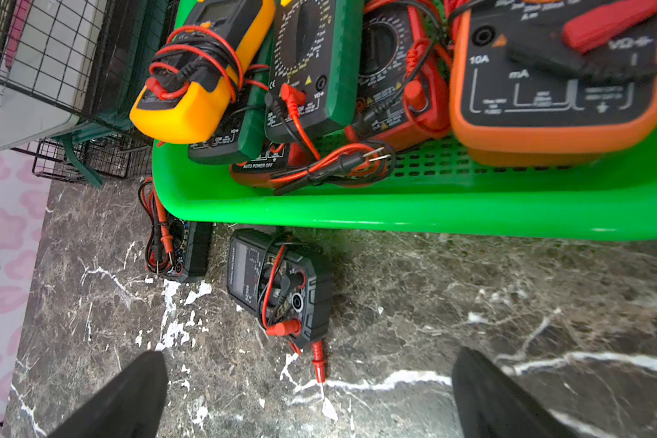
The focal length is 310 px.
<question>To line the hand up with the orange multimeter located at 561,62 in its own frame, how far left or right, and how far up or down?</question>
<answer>The sideways and vertical offset from the gripper's axis to the orange multimeter located at 561,62 is 10.0 centimetres to the right and 7.7 centimetres up.</answer>
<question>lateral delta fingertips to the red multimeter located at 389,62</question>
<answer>Around 5.7 centimetres to the right.</answer>
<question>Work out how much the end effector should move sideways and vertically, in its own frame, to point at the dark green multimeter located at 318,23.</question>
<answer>Move 0.5 centimetres to the right and 9.1 centimetres up.</answer>
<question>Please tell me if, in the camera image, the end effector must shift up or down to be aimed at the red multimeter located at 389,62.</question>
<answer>Nudge it up.</answer>
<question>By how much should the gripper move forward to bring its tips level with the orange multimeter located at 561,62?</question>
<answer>6.9 centimetres forward.</answer>
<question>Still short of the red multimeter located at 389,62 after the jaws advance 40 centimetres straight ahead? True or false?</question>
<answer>false</answer>
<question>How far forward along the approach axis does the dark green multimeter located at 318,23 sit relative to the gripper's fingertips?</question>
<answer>Roughly 17.2 centimetres ahead of the tips.</answer>
